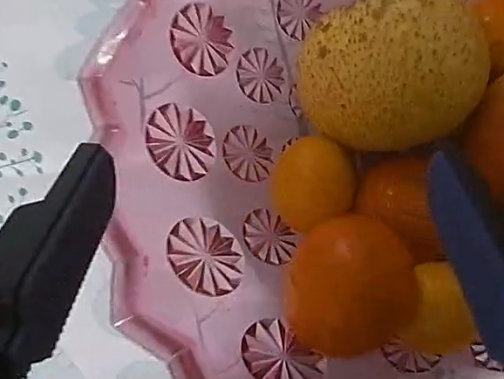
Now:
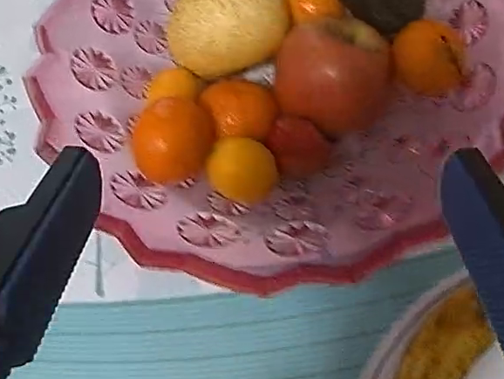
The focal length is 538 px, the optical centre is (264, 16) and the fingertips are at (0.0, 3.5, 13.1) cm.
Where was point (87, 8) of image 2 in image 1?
[164, 36]
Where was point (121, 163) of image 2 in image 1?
[250, 309]
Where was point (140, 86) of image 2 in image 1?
[254, 162]
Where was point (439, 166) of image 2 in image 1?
out of view
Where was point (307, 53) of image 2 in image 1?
out of view
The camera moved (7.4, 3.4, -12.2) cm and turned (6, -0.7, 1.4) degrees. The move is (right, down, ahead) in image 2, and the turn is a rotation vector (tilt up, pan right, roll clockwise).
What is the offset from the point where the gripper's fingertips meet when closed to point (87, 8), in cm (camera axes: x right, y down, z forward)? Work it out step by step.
In image 1: (164, 36)
Lens distortion: small
Without the rotation = (164, 36) rotated by (-6, 0.7, -1.4) degrees = (171, 95)
Shift in y = 95 − 8 = 87 px
Pixels from centre = 95 − 16 = 79 px
Depth = (focal length × move down − pixels from centre × move ahead) ÷ shift = (538 × 3.4 − 79 × (-12.2)) ÷ 87 = (1829.2 − (-963.8)) ÷ 87 = 2793 ÷ 87 = 32.1 cm
Right of the camera ≈ -11.0 cm
Down from the camera ≈ -0.5 cm
From the fingertips = (right, down, depth) − fingertips = (-11.0, -0.5, 32.1) − (0.0, 3.5, 13.1) = (-11.0, -4.0, 19.0) cm
If I closed now, would that point be between the fingertips? no
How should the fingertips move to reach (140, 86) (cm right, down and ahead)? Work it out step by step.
In image 1: (254, 162)
Lens distortion: small
Without the rotation = (254, 162) rotated by (-6, 0.7, -1.4) degrees = (265, 225)
Shift in y = 225 − 86 = 139 px
Pixels from centre = 225 − 16 = 209 px
Depth = (focal length × move down − pixels from centre × move ahead) ÷ shift = (538 × 3.4 − 209 × (-12.2)) ÷ 139 = (1829.2 − (-2549.8)) ÷ 139 = 4379 ÷ 139 = 31.5 cm
Right of the camera ≈ -7.4 cm
Down from the camera ≈ 4.2 cm
From the fingertips = (right, down, depth) − fingertips = (-7.4, 4.2, 31.5) − (0.0, 3.5, 13.1) = (-7.4, 0.7, 18.4) cm
If I closed now, would that point be between the fingertips? no
